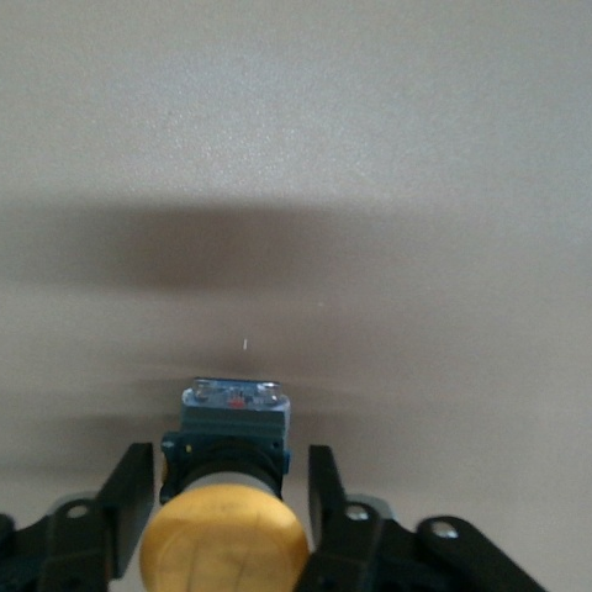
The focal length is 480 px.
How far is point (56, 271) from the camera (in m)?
0.167
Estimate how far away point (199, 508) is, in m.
0.107
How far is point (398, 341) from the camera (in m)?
0.177
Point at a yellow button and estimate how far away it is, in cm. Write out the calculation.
Pixel: (220, 537)
Edge pixels: (143, 538), (305, 538)
Apparent size = 305 - 143 = 162 px
Physical size ~ 3.7 cm
Depth = focal length * physical size / apparent size = 480 * 3.7 / 162 = 11.0 cm
